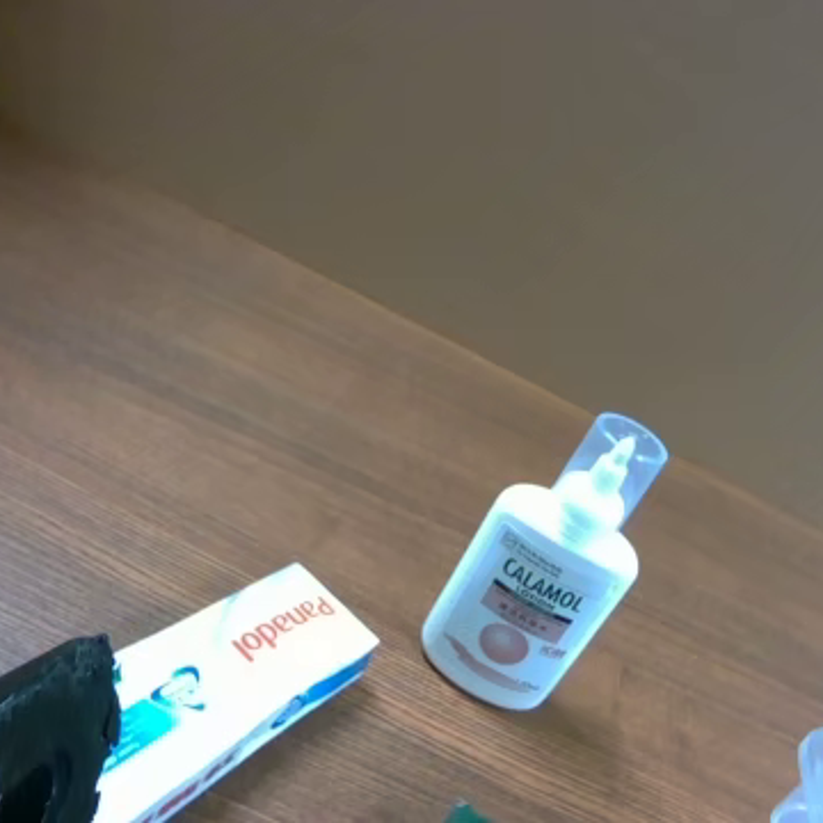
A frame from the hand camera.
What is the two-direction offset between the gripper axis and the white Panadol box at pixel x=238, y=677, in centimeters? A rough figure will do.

left by 8 cm; down by 12 cm

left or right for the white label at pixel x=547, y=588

right

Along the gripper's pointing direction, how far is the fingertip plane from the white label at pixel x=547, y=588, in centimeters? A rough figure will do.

16 cm

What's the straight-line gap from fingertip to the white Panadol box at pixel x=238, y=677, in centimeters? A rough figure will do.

18 cm

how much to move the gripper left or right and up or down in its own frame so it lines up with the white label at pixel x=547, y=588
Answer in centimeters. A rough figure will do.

right by 3 cm; down by 12 cm

